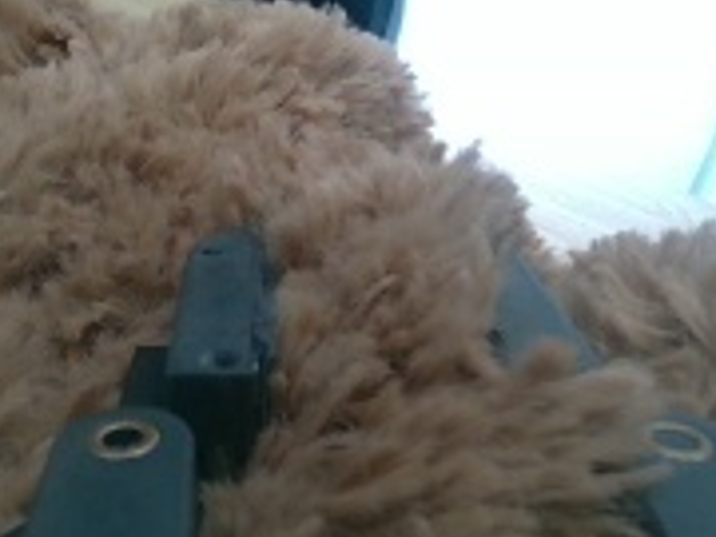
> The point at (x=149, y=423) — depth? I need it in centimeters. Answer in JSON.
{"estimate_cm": 7.7}
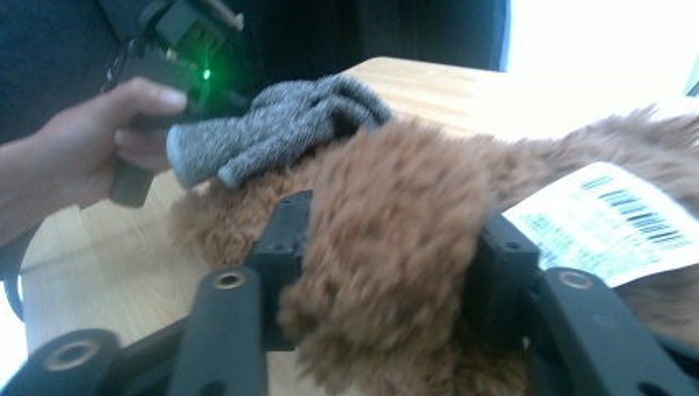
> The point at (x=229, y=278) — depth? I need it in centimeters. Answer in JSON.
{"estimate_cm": 6.9}
